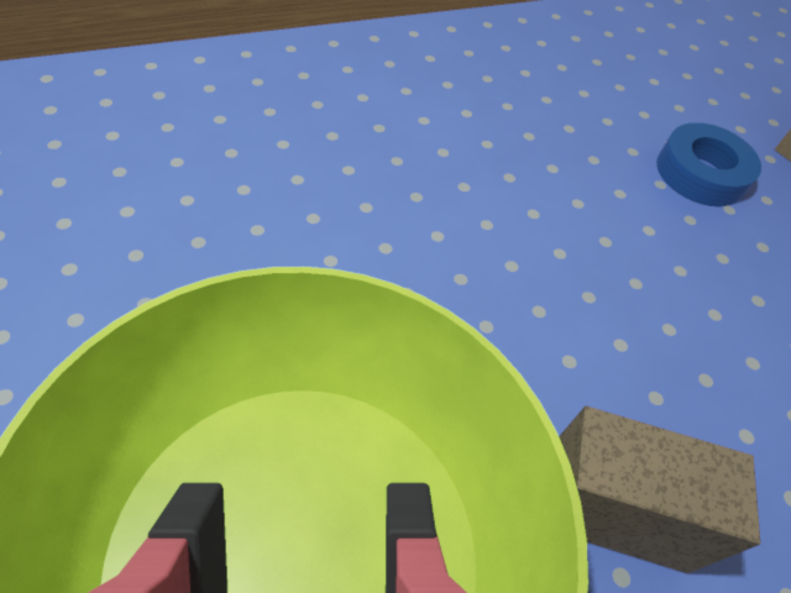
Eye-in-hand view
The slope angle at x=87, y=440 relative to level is 77°.
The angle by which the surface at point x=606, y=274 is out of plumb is 90°.
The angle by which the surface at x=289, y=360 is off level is 68°.
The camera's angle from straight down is 36°.
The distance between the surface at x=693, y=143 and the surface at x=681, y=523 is 29.0 cm.
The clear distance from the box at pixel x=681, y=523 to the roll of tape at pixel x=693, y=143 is 20.9 cm.
